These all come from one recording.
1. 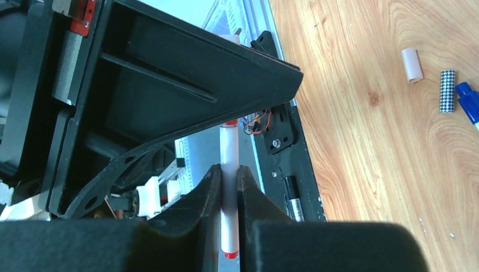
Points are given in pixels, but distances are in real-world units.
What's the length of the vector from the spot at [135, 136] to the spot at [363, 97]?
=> Just about 26.1 cm.
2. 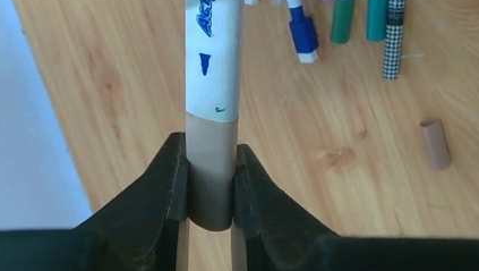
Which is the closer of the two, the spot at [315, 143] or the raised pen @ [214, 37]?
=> The raised pen @ [214, 37] is nearer.
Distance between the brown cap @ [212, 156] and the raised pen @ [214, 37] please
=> ~2.8 cm
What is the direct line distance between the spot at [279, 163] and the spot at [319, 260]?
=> approx 37.5 cm
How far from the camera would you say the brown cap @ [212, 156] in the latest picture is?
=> Its depth is about 11.2 cm.
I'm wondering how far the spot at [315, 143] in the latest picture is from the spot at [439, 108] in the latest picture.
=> Best guess: 10.1 cm.
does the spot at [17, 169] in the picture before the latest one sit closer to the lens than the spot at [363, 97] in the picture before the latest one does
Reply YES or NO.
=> YES.
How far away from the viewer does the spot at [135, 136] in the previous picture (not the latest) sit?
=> I'd say 12.5 cm.
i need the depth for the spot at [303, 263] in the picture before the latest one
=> I'd say 3.1 cm.
